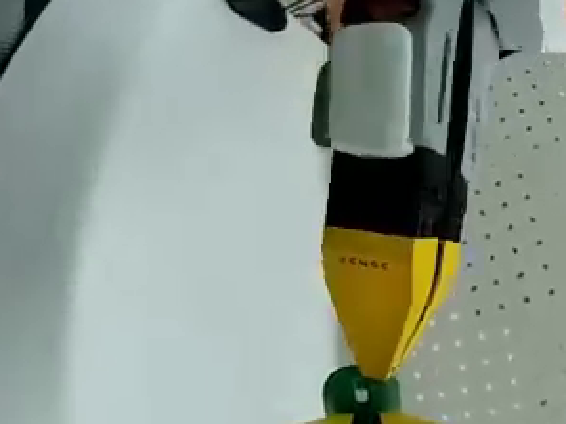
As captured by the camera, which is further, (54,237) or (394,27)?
(54,237)

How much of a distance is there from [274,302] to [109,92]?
0.747ft

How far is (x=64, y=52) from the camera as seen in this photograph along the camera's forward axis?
0.897 feet

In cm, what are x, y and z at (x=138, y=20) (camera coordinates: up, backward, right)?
(18.1, -34.0, -14.6)

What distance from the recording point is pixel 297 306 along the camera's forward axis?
37.0 centimetres

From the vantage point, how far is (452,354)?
36.1 centimetres

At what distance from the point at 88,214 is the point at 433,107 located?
0.241m

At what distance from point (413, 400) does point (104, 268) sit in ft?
1.065

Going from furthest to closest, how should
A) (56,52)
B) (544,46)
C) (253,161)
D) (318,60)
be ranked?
1. (318,60)
2. (253,161)
3. (56,52)
4. (544,46)

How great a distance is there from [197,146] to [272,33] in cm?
24.0

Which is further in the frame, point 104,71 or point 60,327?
point 104,71

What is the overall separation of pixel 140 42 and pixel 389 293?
1.108 feet

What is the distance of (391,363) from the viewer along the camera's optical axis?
0.351ft

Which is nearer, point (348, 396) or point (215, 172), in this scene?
point (348, 396)

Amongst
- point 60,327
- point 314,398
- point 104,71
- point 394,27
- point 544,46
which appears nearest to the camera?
point 394,27

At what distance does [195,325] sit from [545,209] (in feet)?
1.101

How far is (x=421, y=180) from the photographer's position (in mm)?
91

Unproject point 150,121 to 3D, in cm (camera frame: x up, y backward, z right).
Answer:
(7.5, -32.1, -11.3)

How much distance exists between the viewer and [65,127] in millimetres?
262

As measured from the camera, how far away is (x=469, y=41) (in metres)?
0.116

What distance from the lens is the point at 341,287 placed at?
106 millimetres

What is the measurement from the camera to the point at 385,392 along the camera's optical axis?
0.381 feet

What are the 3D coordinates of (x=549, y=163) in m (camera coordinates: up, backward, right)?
(0.053, -0.343, 0.267)
